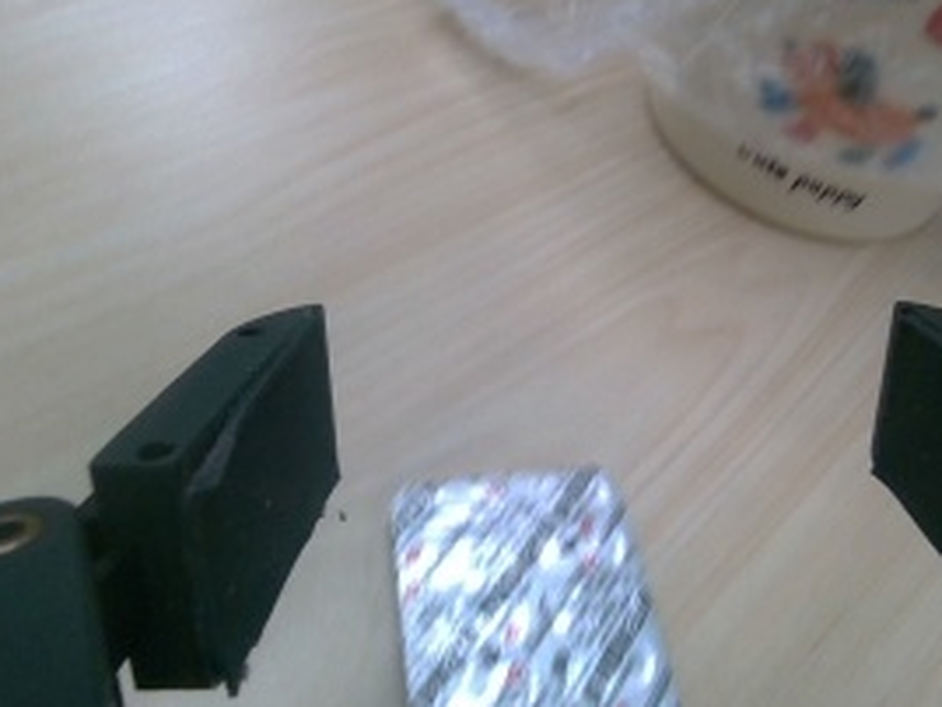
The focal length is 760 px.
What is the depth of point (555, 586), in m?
0.175
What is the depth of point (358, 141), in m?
0.264
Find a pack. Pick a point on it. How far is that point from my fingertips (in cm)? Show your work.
Where the fingertips would meet: pixel (597, 351), depth ≈ 11.4 cm
Pack: pixel (534, 600), depth ≈ 17.2 cm
Forward = object depth − fingertip depth = 17.2 − 11.4 = 5.8 cm
Right of the fingertips ≈ -0.9 cm
Down from the fingertips ≈ 6.0 cm
Total distance = √(forward² + right² + down²) = √(5.8² + (-0.9)² + 6.0²) = 8.4 cm
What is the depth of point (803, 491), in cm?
21.4
